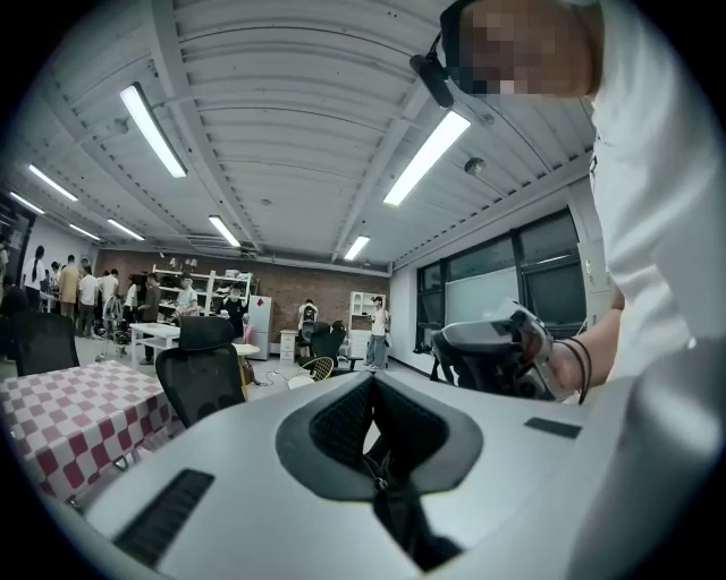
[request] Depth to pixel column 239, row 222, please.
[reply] 259 cm
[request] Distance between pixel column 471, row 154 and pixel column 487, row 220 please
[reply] 141 cm
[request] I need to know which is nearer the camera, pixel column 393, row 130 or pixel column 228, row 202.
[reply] Pixel column 393, row 130
